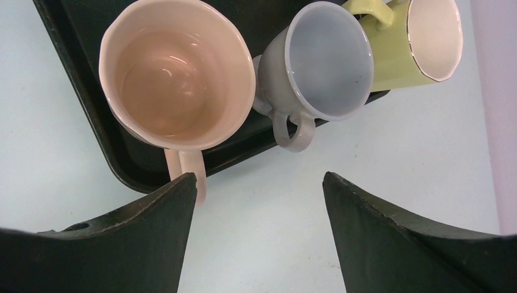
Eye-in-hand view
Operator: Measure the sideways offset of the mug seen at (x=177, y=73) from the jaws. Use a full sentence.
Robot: Laterally, the mug seen at (x=177, y=73) lies away from the gripper tips by 0.073 m to the left.
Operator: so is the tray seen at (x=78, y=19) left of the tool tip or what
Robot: yes
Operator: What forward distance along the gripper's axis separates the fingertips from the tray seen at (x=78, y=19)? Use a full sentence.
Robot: The gripper's remaining advance to be level with the tray seen at (x=78, y=19) is 0.117 m.
